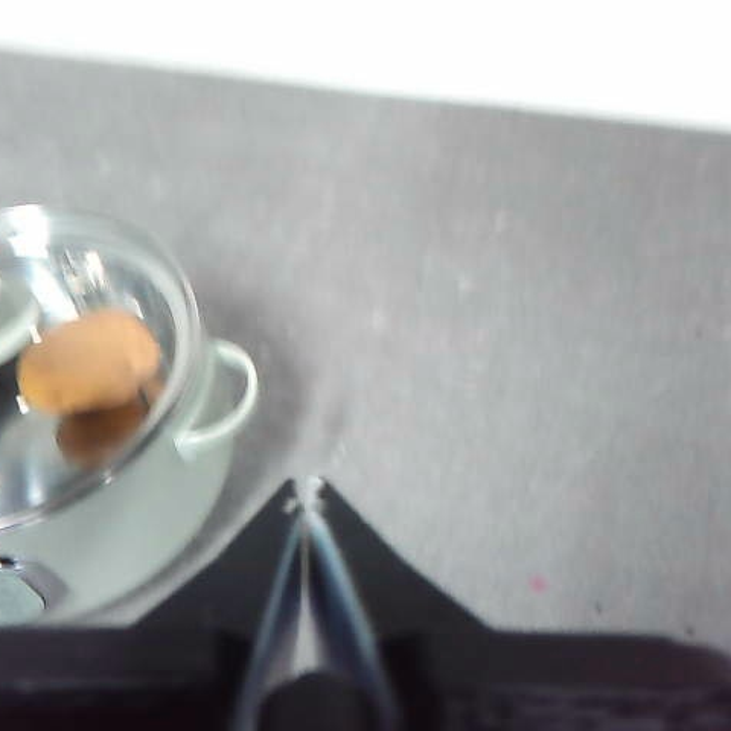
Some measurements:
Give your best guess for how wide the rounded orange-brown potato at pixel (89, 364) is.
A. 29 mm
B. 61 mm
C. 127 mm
B
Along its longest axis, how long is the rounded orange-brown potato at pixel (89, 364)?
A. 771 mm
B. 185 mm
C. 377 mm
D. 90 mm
D
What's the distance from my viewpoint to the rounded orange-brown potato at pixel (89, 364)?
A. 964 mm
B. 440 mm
B
